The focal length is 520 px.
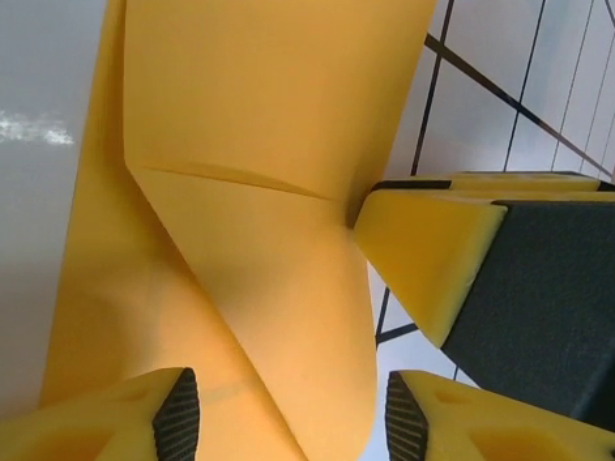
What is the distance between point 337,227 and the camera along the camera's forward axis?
14.1cm

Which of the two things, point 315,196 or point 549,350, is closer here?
point 549,350

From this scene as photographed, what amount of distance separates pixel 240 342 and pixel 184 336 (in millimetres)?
16

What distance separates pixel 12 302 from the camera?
0.076 metres

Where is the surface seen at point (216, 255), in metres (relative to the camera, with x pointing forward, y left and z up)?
(0.106, 0.019, -0.005)

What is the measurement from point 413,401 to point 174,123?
6.1 cm

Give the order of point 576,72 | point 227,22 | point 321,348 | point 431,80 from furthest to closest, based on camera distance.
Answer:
point 576,72
point 431,80
point 321,348
point 227,22

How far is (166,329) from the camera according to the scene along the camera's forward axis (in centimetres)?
10.2

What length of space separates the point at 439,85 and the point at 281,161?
8.3 centimetres

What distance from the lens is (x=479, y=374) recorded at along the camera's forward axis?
4.56 inches

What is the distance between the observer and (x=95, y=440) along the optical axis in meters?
0.072

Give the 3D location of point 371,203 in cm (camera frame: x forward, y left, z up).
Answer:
(13.8, -1.7, 0.7)

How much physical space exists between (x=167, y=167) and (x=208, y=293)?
1.13 inches

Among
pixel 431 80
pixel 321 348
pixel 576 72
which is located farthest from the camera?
pixel 576 72

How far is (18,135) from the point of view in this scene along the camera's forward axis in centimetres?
7.1

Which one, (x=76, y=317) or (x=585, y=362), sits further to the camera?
(x=585, y=362)

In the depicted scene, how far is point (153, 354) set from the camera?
10.1 cm

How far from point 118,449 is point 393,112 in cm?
11.8

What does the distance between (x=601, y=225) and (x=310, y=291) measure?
6.8cm

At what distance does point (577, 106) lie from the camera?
0.351 metres

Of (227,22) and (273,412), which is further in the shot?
(273,412)

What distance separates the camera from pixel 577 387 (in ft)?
0.362

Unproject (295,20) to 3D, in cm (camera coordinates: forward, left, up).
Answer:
(11.0, 0.3, 4.6)
